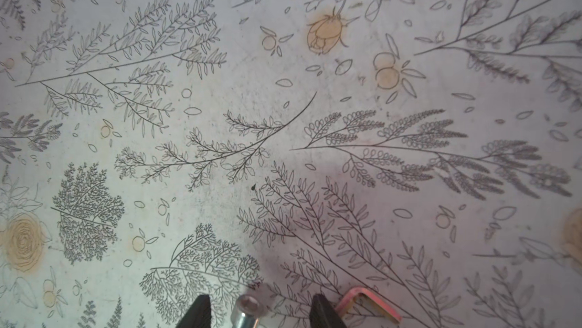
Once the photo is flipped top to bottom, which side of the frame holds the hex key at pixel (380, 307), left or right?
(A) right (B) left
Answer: (A) right
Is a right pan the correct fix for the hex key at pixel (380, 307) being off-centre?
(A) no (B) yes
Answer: (B) yes
